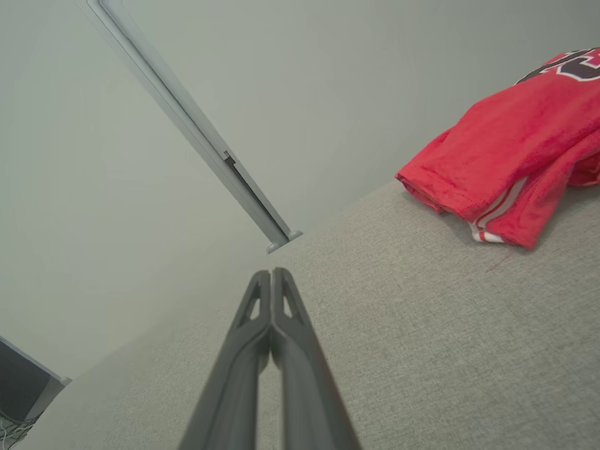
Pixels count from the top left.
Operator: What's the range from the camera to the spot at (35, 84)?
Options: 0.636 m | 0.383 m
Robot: 0.636 m
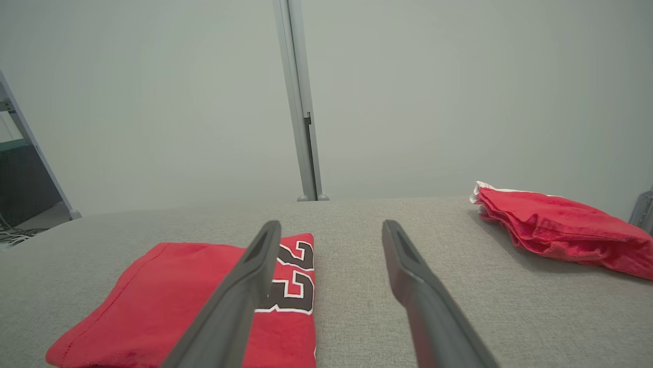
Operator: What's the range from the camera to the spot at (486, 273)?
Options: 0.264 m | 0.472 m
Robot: 0.264 m
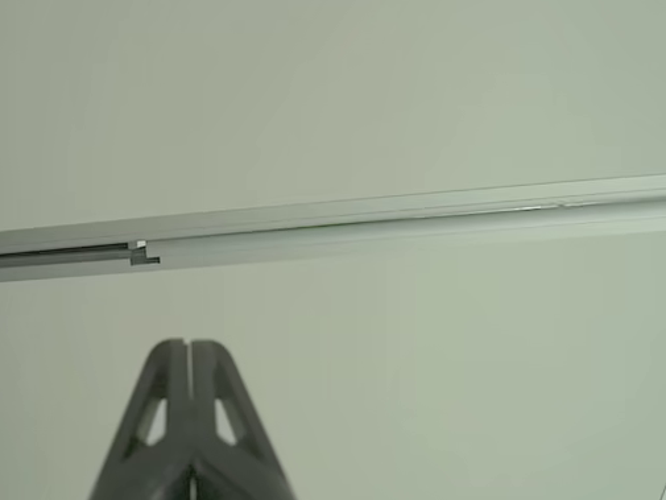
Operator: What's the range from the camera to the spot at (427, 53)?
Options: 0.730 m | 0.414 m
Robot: 0.730 m
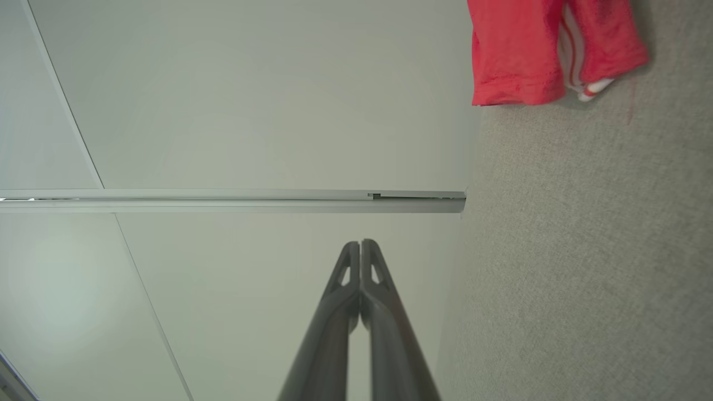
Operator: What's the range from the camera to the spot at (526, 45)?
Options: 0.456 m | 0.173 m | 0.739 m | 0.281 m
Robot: 0.173 m
